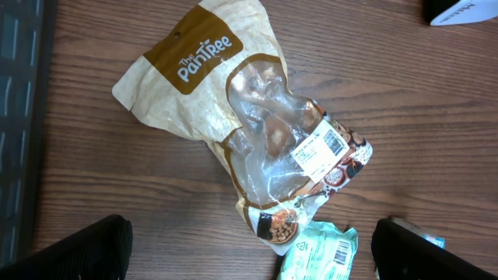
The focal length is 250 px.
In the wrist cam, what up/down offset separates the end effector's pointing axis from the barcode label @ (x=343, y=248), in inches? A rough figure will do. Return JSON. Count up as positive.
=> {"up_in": -6}
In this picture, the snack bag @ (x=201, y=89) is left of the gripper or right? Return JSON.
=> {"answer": "left"}
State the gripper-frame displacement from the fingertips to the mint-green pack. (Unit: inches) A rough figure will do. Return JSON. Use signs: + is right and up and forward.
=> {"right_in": 3, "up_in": -6, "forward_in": 4}
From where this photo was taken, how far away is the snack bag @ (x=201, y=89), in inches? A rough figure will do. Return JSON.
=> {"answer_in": 8}
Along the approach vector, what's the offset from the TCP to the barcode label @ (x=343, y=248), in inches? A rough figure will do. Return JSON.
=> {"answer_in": 5}
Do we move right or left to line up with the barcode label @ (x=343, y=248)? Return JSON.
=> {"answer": "right"}
